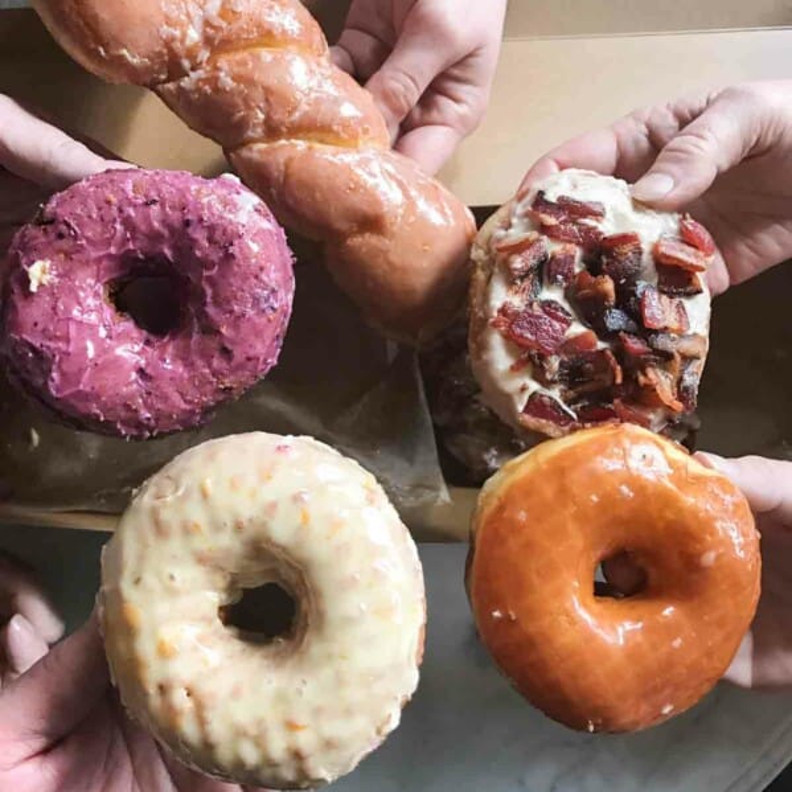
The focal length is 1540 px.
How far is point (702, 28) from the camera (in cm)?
59.5
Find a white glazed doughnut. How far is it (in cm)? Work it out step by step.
Pixel: (246, 549)
Opposite edges: (230, 438), (299, 787)
Span in the image = √((299 − 230)² + (787 − 438)²) = 356 px
Actual span ≈ 10.3 cm
Depth = focal length × actual span / span in the image = 1540 × 10.3 / 356 = 44.6 cm
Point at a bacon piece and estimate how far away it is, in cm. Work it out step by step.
Pixel: (533, 325)
Opposite edges: (493, 319), (565, 331)
Span in the image = √((565 − 493)² + (331 − 319)²) = 73 px
Actual span ≈ 2.3 cm
Depth = focal length × actual span / span in the image = 1540 × 2.3 / 73 = 48.5 cm
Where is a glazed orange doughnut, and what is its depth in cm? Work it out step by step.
Pixel: (591, 530)
Opposite edges: (586, 430), (636, 729)
Span in the image = √((636 − 586)² + (729 − 430)²) = 303 px
Actual span ≈ 9.2 cm
Depth = focal length × actual span / span in the image = 1540 × 9.2 / 303 = 46.8 cm
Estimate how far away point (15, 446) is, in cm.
56.6
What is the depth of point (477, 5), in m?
0.55
